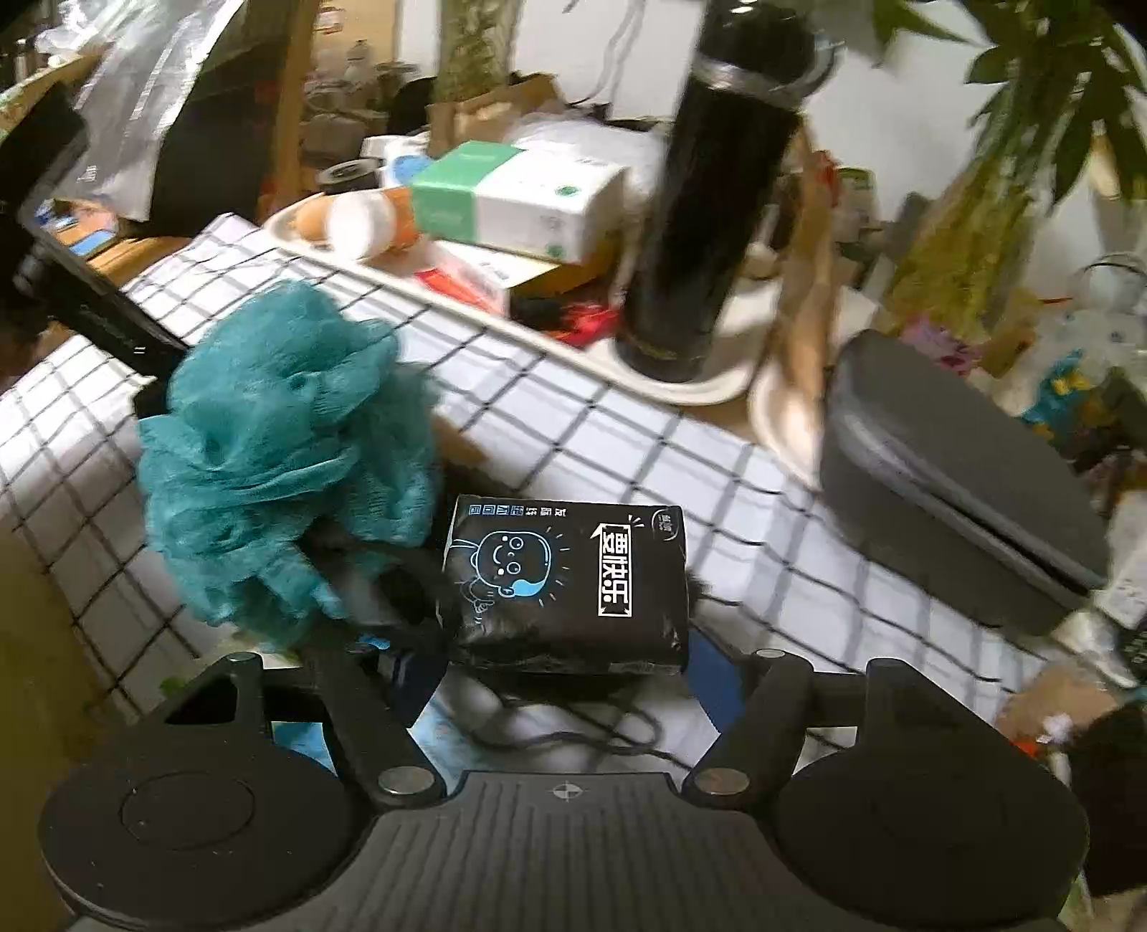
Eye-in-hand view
**Depth estimate for the grey zip case, please.**
0.210 m

**Width of the black tissue pack greater than 0.2 m?**
No

